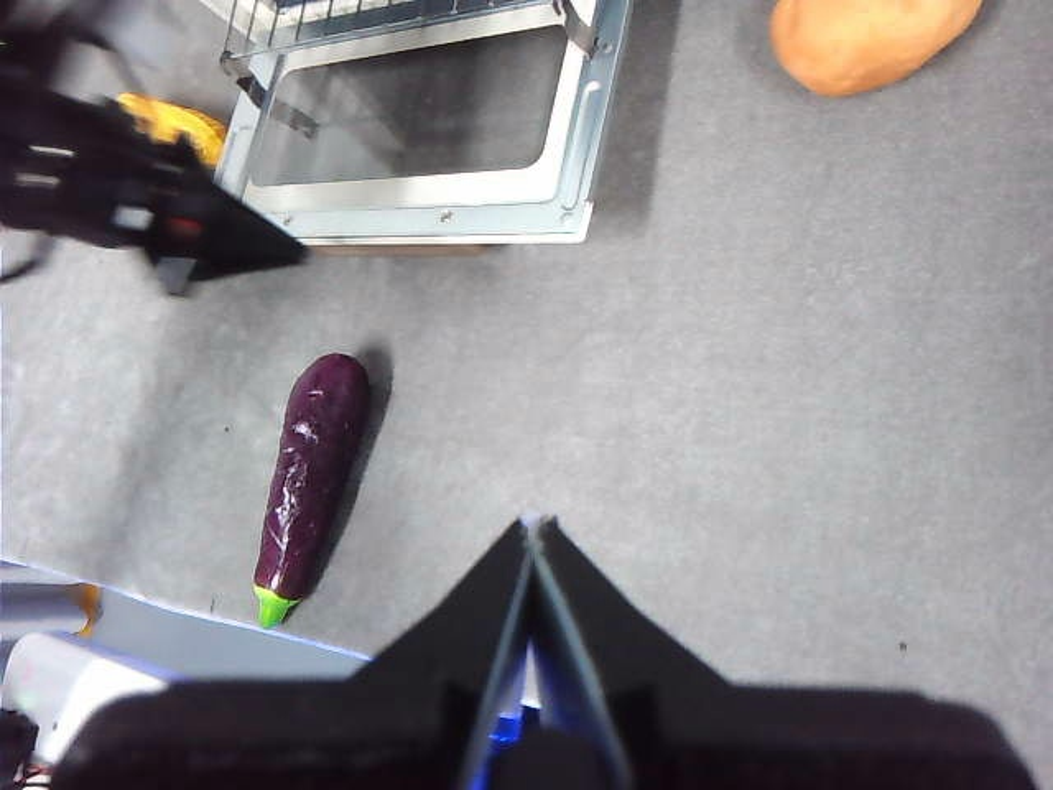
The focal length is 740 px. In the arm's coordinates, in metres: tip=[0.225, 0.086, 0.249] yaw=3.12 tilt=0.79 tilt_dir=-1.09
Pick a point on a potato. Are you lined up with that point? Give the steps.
Potato: at (872, 37)
Where the gripper would land if lowered straight down: (764, 594)
Gap right in the picture: about 0.074 m
Gap up in the picture: about 0.233 m
Picture right, in the arm's axes = (cos(yaw), sin(yaw)) = (cos(3.12), sin(3.12)) = (-1.000, 0.022)
Picture up, in the arm's axes = (-sin(yaw), cos(yaw)) = (-0.022, -1.000)
Move = gap right * picture right + gap up * picture up = 0.074 * (-1.000, 0.022) + 0.233 * (-0.022, -1.000) = (-0.079, -0.231) m
Goal = tip + move = (0.225, 0.086) + (-0.079, -0.231) = (0.146, -0.145) m
Length of the move = sqrt((-0.079)^2 + (-0.231)^2) = 0.244 m
Lined up (within 0.02 m)? 0.244 >= 0.02, so no
